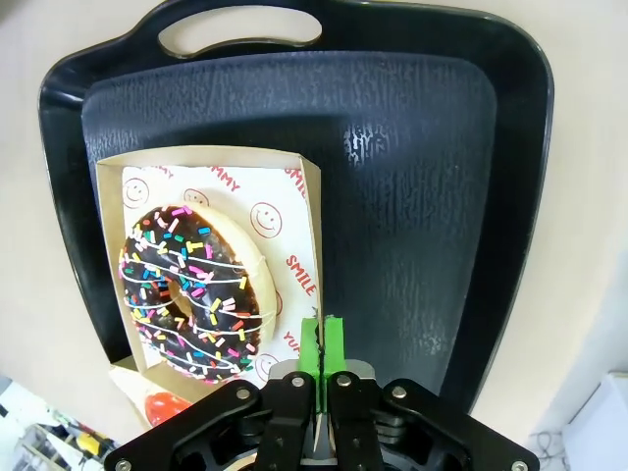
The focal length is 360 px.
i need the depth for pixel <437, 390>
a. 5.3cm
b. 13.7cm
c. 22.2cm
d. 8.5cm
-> c
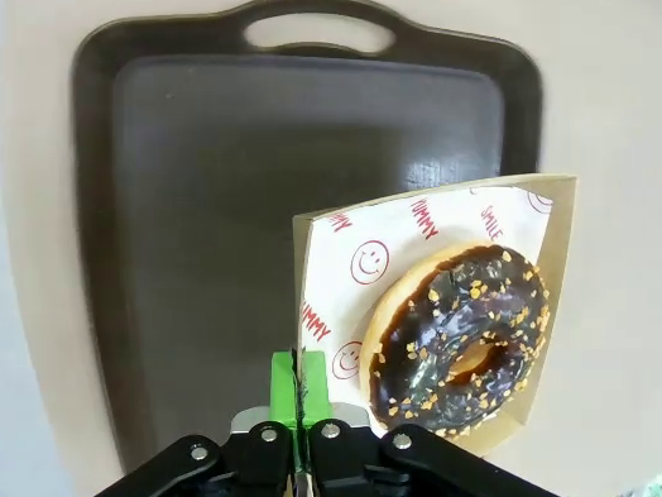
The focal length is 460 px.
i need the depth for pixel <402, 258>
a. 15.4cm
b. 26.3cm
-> a
